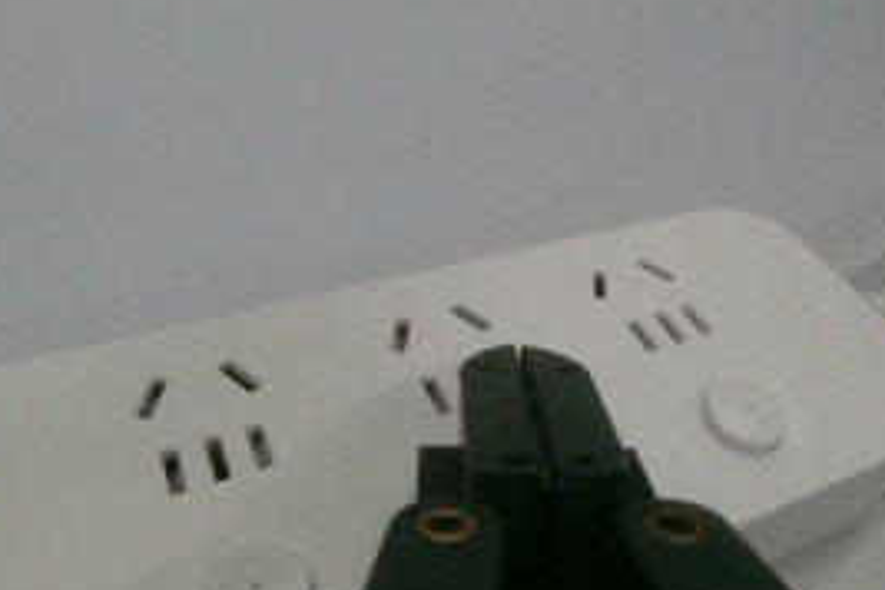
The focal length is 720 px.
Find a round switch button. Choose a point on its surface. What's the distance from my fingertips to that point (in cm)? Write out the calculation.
Where the fingertips would meet: at (506, 419), depth ≈ 11.4 cm
Round switch button: at (744, 415), depth ≈ 12.3 cm
Forward = object depth − fingertip depth = 12.3 − 11.4 = 0.9 cm
Right of the fingertips ≈ 4.2 cm
Down from the fingertips ≈ 0.0 cm
Distance = √(forward² + right² + down²) = √(0.9² + 4.2² + 0.0²) = 4.3 cm
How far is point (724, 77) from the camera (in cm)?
27.2
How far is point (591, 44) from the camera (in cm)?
27.7
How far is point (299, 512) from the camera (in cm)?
10.4
